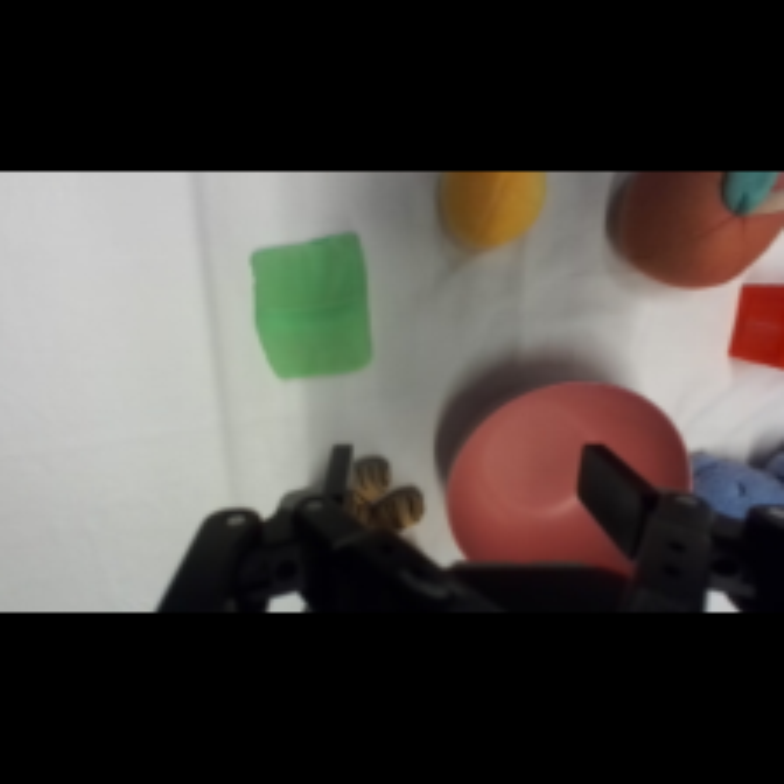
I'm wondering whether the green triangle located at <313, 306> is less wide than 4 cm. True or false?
false

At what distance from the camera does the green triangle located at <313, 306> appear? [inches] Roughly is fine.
11 in

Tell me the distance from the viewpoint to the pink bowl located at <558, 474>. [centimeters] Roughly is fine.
36 cm

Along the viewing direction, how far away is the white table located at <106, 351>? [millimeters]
330 mm

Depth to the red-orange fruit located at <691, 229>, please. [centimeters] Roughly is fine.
26 cm

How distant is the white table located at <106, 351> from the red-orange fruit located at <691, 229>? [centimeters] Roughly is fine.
42 cm

